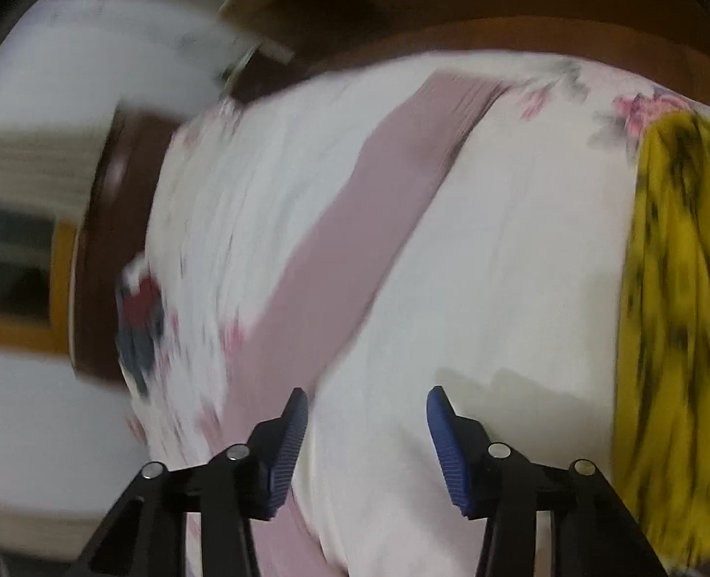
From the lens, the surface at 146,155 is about 129.7 centimetres away.
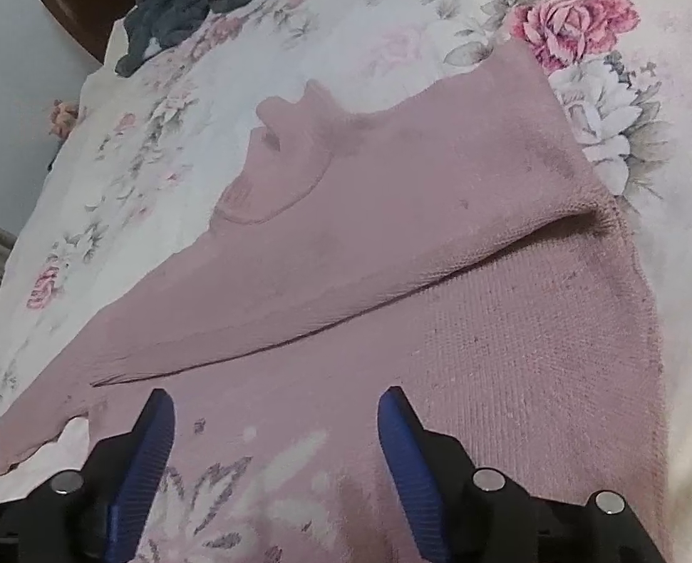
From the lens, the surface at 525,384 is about 17.4 centimetres away.
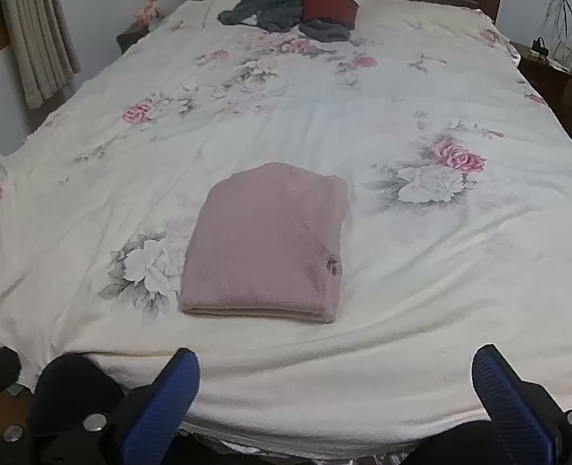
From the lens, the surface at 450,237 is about 51.0 centimetres away.
